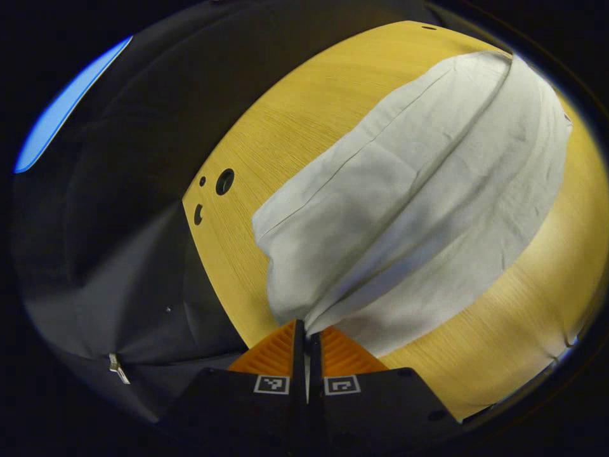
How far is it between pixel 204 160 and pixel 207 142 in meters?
0.058

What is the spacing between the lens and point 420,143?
0.154 metres

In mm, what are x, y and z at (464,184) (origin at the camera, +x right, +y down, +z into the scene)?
(130, -42, 124)

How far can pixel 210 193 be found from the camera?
14.99 inches

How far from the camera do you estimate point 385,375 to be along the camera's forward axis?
0.062m

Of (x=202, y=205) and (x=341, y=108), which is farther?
(x=202, y=205)

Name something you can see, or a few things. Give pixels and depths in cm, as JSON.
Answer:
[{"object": "yellow wooden table", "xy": [284, 114], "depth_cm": 30.6}]

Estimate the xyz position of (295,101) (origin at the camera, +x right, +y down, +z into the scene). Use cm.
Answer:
(-1.8, -25.8, 29.8)

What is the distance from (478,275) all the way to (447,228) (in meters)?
0.052

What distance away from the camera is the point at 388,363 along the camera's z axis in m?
0.145

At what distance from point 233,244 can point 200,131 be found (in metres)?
0.281

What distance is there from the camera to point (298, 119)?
282mm

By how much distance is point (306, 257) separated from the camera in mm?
184

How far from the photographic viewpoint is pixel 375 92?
0.211 meters

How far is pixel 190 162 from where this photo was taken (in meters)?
0.391

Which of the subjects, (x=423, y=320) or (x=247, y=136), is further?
(x=247, y=136)

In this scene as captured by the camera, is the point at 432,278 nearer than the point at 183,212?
Yes

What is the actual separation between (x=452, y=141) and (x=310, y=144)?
181 millimetres
